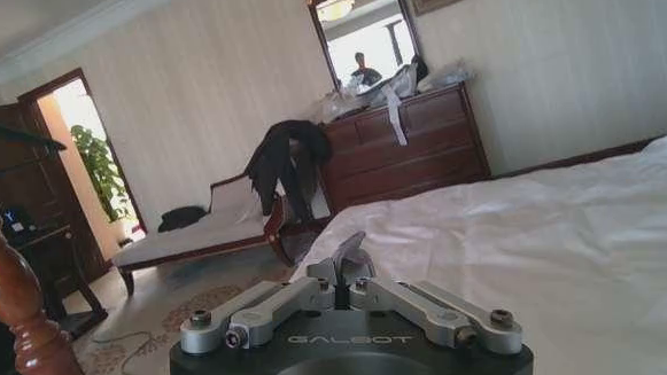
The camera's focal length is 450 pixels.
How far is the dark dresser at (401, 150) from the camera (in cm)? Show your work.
Physical size ≈ 112.6 cm
Opposite edges: (321, 173), (477, 129)
Size in the image = √((477 - 321)² + (173 - 129)²) = 162 px
Depth = focal length · physical size / size in the image = 450 · 112.6 / 162 = 312.8 cm
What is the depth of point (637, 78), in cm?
298.7
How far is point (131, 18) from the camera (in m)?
4.08
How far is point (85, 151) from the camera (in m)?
5.66
